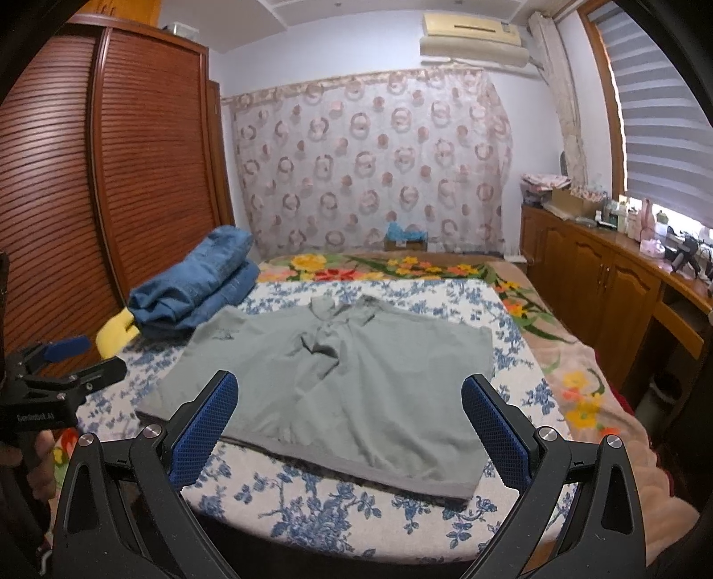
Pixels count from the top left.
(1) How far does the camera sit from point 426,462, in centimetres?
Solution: around 19.5 centimetres
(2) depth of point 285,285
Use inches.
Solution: around 23.2 inches
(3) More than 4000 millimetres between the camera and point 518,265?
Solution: no
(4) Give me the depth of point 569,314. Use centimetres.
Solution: around 127.4 centimetres
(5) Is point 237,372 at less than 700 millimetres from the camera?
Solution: yes
